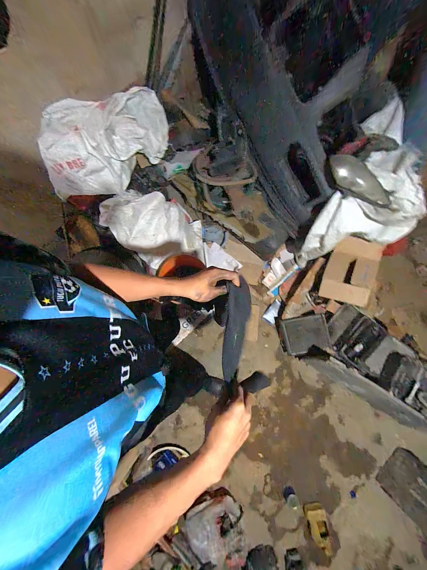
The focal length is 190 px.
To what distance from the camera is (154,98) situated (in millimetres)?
914

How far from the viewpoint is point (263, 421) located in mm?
1374

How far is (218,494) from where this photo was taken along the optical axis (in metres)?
1.21

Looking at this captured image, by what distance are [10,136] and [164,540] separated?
2280 mm

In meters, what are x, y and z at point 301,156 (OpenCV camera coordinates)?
(0.452, -0.654, 0.987)

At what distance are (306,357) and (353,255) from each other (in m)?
0.71

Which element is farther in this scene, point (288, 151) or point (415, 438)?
point (415, 438)

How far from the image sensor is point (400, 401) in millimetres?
960

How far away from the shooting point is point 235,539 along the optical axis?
1085 millimetres

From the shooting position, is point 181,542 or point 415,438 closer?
point 181,542

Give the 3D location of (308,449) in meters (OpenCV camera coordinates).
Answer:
(0.682, 1.177, 1.379)

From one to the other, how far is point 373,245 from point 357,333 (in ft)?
1.78

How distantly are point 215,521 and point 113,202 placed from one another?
1.89 meters

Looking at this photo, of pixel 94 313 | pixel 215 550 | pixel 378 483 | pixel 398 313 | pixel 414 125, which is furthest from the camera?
pixel 398 313

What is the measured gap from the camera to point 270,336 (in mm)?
1431

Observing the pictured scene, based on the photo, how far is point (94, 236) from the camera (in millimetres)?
1150

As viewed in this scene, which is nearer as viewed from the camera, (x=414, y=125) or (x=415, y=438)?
(x=414, y=125)

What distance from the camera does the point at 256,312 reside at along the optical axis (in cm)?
147.5

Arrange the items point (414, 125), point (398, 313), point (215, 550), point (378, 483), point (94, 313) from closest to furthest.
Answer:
point (94, 313) → point (414, 125) → point (215, 550) → point (378, 483) → point (398, 313)

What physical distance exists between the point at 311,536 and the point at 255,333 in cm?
119.6

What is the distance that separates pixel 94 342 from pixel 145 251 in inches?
41.88

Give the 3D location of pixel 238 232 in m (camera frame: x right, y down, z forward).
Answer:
(0.180, -0.379, 1.405)

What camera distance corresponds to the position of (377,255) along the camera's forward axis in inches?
41.61
